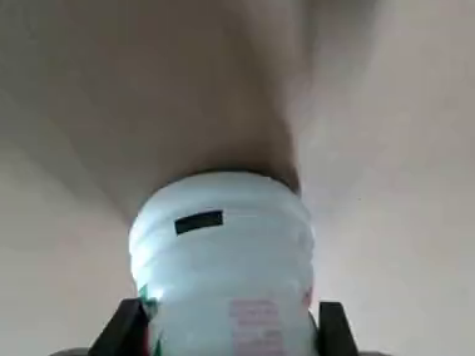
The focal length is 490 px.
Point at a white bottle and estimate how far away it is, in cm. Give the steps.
Location: (221, 241)
Endpoints: (154, 315), (308, 315)
Size in pixels = 308 - 154 = 154 px
Real size ≈ 4.2 cm
Depth = focal length * real size / size in pixels = 490 * 4.2 / 154 = 13.4 cm
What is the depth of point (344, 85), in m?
0.130
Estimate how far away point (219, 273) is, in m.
0.132
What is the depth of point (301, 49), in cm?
11.7
